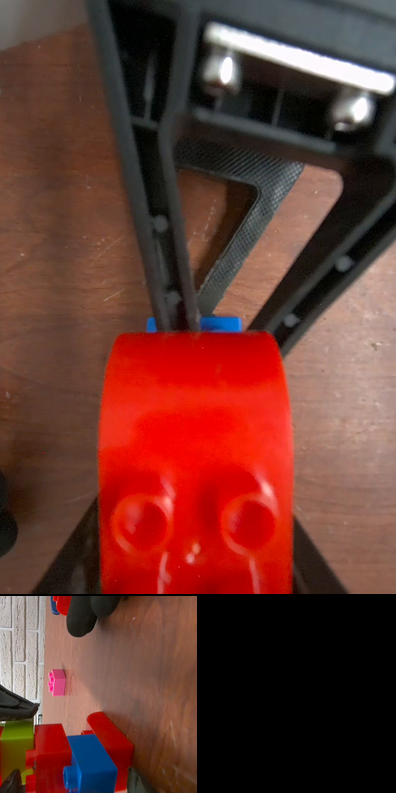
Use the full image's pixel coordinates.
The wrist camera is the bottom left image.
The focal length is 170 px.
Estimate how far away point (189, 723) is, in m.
0.066
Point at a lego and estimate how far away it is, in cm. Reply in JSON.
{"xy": [52, 743], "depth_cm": 10.0}
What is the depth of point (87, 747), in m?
0.099
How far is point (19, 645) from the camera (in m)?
0.622
